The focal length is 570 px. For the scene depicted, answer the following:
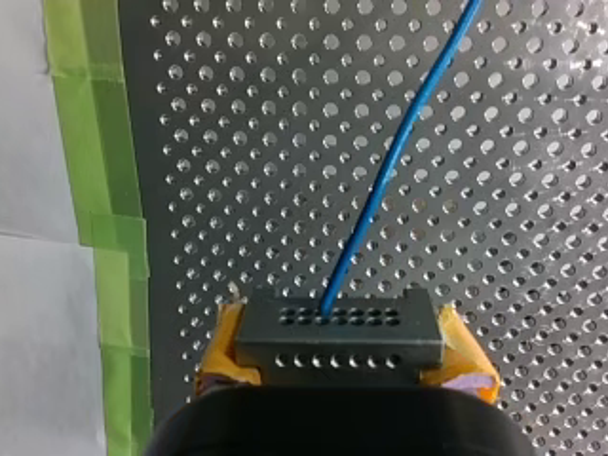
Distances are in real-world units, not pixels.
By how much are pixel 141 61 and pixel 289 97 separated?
0.320ft

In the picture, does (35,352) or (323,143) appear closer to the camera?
(323,143)

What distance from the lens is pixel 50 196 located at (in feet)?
1.375

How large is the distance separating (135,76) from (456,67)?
0.668 feet

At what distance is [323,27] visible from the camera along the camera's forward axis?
35.0 centimetres

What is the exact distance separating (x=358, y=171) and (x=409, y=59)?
0.252 feet

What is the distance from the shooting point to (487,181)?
0.366 meters

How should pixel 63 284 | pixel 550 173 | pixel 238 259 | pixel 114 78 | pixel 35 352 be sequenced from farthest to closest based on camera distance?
pixel 35 352 → pixel 63 284 → pixel 238 259 → pixel 114 78 → pixel 550 173

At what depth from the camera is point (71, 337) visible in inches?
18.12

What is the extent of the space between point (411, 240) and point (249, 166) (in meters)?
0.120

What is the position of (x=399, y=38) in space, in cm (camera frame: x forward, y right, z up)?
(34.5, 5.8, 11.3)

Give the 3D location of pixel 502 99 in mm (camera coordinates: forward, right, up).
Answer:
(347, 121, 78)

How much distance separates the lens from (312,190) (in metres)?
0.386

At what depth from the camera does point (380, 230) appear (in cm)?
38.6

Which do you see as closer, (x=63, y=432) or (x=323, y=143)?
(x=323, y=143)

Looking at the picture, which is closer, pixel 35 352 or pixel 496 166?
pixel 496 166

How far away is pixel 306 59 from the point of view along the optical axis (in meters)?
0.358

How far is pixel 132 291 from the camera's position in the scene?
43.4 centimetres

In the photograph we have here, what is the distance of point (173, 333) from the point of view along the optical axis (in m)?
0.440

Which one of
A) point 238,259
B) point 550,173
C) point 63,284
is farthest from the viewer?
point 63,284

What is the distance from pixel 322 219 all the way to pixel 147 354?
0.181 meters

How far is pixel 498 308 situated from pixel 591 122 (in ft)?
0.444

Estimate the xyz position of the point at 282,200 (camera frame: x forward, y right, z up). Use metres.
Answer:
(0.391, -0.015, 0.019)
